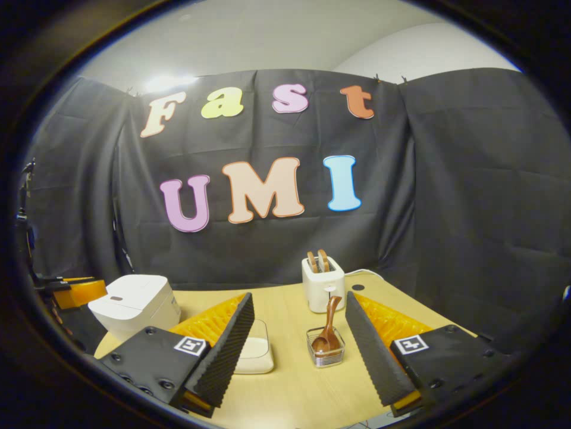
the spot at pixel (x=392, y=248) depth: 37 in
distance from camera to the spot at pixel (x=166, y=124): 31 in
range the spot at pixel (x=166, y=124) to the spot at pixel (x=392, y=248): 59 in
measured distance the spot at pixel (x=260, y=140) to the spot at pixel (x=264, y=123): 4 in
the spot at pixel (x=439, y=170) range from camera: 29 in
